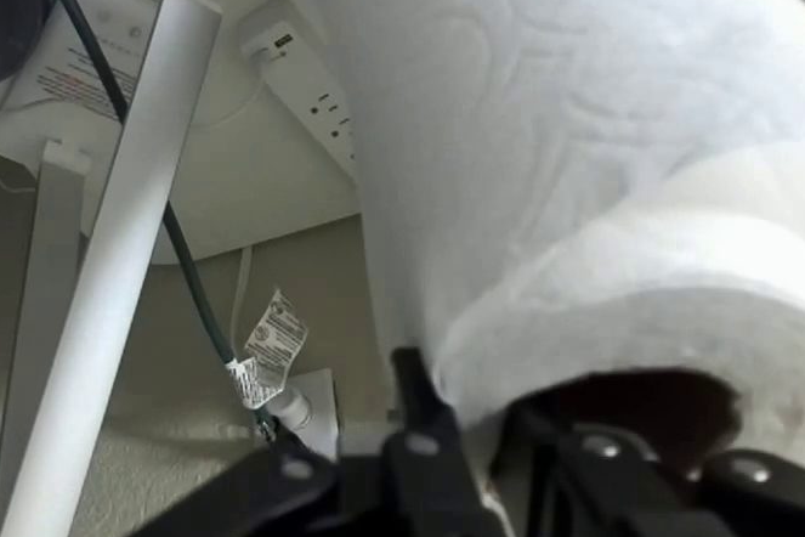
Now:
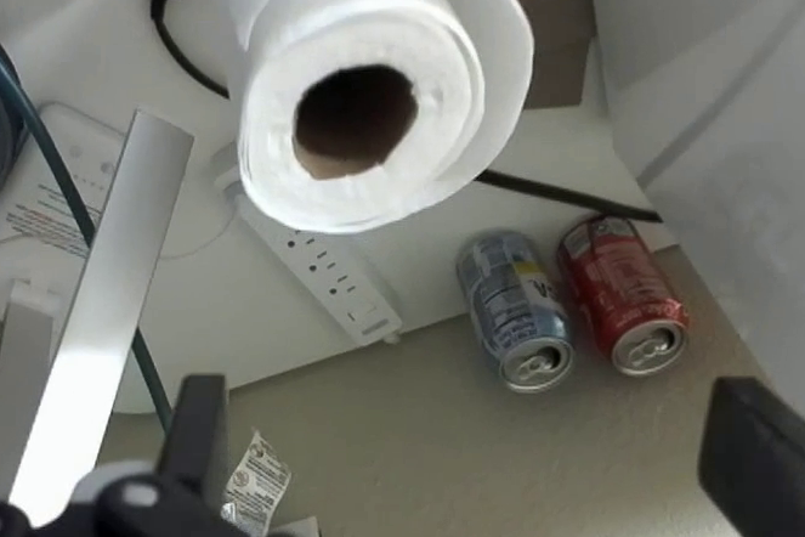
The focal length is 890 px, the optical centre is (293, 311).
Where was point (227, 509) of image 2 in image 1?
[251, 365]
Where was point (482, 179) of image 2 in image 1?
hidden
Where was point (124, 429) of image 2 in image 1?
[151, 280]
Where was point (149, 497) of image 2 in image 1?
on the gripper
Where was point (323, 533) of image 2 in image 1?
[337, 384]
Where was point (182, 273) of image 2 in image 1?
[207, 136]
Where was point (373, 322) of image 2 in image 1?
hidden
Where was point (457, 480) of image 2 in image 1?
hidden
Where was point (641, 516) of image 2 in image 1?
hidden
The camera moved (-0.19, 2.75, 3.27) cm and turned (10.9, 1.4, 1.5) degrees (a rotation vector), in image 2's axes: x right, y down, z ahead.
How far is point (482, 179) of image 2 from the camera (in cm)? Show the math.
Same point in image 1: hidden, so can't triangulate
Depth ≈ 64.7 cm
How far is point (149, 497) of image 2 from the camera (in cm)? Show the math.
Same point in image 1: it moves with the camera, so can't triangulate
Depth ≈ 11.5 cm
